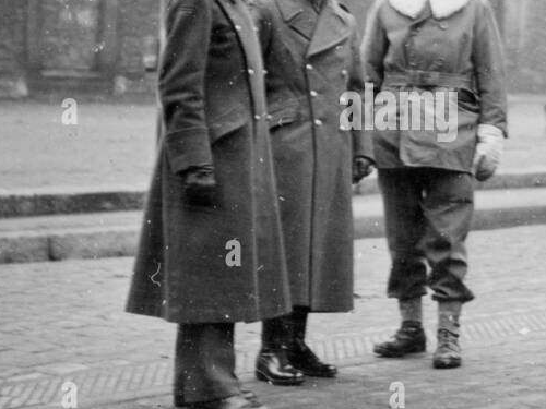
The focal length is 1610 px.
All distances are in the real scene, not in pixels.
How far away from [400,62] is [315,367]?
1.53 meters

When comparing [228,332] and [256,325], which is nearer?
[228,332]

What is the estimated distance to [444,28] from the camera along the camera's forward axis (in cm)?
760

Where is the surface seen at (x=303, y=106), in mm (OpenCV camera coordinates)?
(132, -432, 7088)

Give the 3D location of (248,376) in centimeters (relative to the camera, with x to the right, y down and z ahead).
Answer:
(-11, 78, 735)

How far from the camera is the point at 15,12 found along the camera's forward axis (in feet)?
88.7

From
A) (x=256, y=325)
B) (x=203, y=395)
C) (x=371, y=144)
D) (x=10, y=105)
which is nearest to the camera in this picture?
(x=203, y=395)

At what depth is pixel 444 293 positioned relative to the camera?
7.56 meters

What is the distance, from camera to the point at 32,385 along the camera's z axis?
704cm

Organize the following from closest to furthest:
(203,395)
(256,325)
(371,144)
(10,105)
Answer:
(203,395)
(371,144)
(256,325)
(10,105)

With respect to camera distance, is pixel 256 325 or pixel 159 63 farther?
pixel 256 325

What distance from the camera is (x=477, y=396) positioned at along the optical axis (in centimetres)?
674

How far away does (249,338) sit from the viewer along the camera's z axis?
8.41 metres

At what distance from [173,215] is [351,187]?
51.4 inches

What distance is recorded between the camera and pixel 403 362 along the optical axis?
763 centimetres

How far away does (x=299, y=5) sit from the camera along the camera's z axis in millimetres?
7117

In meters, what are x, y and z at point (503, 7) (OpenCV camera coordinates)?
(4.81, -4.13, 33.29)

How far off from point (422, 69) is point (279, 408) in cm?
194

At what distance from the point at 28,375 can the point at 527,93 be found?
26897 millimetres

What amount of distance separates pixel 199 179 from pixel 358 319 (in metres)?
3.05

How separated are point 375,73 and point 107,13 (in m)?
20.7

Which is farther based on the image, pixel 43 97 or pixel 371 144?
pixel 43 97

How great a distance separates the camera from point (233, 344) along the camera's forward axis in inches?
253
